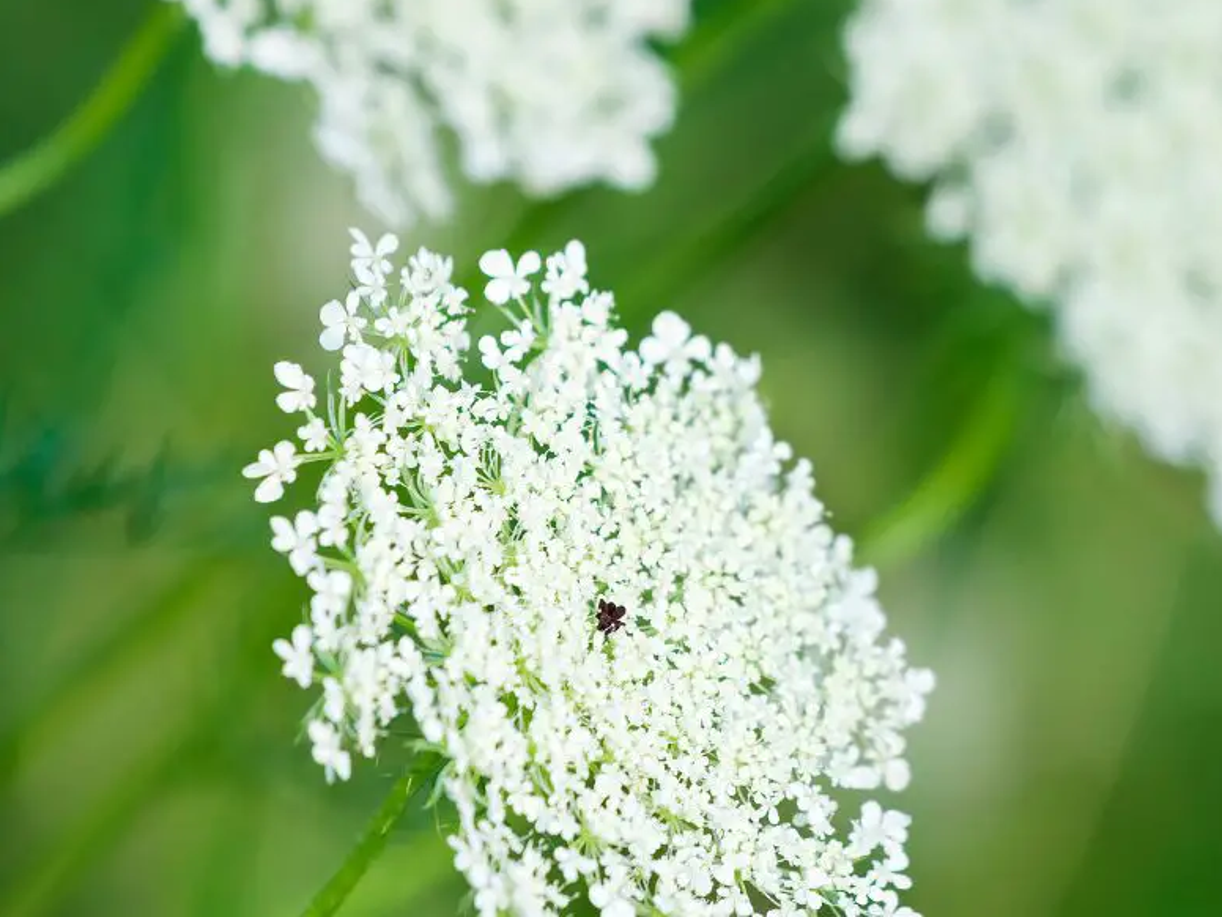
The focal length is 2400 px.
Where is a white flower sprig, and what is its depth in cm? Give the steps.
Location: (592, 605)
Endpoints: (340, 306), (849, 911)
Size in pixels = √((849 − 340)² + (911 − 306)²) = 791 px
Physical size ≈ 7.0 cm
Depth = focal length × physical size / size in pixels = 2400 × 7.0 / 791 = 21.2 cm
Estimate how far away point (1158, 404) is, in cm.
29.2
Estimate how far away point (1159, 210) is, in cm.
28.6
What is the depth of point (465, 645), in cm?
20.4
